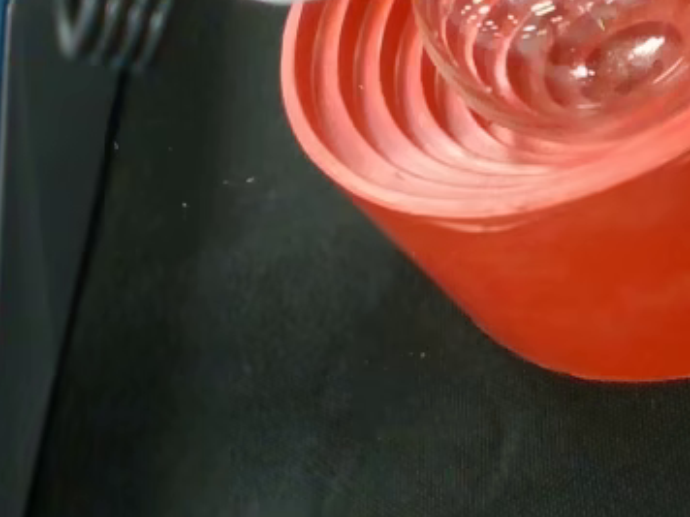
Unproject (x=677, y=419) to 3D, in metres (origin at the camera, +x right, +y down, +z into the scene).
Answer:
(0.049, 0.024, 0.174)

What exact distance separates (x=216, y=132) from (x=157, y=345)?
0.055 meters

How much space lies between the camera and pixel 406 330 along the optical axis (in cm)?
21.1

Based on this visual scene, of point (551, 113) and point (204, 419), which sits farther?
point (204, 419)

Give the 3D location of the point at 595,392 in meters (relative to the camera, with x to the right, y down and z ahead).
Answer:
(0.039, 0.021, 0.184)

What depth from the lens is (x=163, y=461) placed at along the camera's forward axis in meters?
0.227

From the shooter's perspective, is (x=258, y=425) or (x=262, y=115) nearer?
(x=258, y=425)

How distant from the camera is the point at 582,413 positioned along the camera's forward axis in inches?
7.21

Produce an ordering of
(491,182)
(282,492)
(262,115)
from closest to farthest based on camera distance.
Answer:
1. (491,182)
2. (282,492)
3. (262,115)

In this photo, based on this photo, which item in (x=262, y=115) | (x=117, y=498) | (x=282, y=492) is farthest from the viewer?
(x=262, y=115)

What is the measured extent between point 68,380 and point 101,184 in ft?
0.180

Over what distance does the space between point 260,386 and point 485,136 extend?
0.231 feet

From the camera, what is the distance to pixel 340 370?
21.5 cm

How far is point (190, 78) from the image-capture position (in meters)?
0.291

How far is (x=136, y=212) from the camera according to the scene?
27.4cm

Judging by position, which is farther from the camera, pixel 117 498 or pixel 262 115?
pixel 262 115

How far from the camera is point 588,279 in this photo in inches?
6.21

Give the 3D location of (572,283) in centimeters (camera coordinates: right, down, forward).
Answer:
(3.1, 0.3, 15.9)

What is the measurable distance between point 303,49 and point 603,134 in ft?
0.165

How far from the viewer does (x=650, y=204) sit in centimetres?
14.4

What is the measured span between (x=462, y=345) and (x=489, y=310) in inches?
0.96

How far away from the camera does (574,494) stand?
0.581 ft

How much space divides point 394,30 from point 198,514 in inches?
3.68
